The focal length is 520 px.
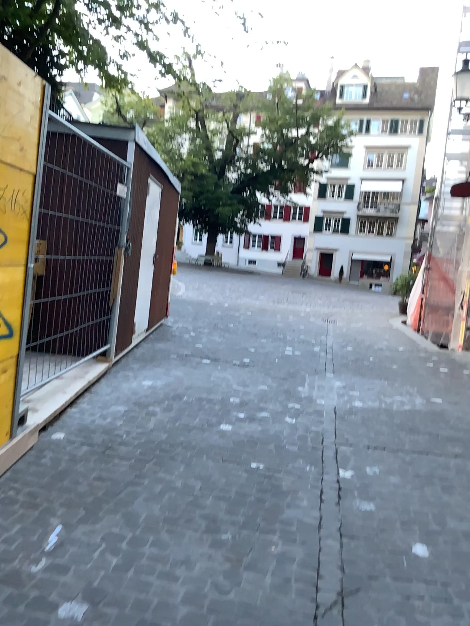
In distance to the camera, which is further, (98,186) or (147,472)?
(98,186)

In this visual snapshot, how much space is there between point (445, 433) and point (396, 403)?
0.68 metres

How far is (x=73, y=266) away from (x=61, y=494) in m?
1.80

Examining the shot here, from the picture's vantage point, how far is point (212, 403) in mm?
4520

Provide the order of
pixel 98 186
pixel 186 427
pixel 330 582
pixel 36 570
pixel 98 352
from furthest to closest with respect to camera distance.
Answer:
1. pixel 98 352
2. pixel 98 186
3. pixel 186 427
4. pixel 330 582
5. pixel 36 570

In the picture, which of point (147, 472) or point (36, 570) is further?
point (147, 472)

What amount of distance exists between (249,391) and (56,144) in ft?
9.14

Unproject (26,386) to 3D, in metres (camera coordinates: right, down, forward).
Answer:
(-1.26, 0.49, 3.16)

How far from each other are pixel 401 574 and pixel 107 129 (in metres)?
3.83

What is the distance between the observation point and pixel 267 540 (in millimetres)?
2479

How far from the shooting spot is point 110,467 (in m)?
3.07

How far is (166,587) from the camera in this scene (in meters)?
2.07

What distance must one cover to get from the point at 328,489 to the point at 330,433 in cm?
96

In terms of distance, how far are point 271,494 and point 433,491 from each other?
3.35ft

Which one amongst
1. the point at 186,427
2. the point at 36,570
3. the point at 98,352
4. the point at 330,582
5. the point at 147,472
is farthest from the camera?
the point at 98,352

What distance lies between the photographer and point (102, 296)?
4754 mm

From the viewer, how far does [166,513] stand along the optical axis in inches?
103

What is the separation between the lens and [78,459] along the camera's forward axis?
310cm

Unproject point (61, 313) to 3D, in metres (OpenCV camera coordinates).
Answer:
(-1.26, 0.05, 3.80)

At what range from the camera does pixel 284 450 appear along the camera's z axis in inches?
143

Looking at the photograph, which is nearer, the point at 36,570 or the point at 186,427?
the point at 36,570

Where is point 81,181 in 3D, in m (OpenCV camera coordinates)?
(-1.12, -0.92, 3.81)

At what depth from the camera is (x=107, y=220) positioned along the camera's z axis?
15.1 feet
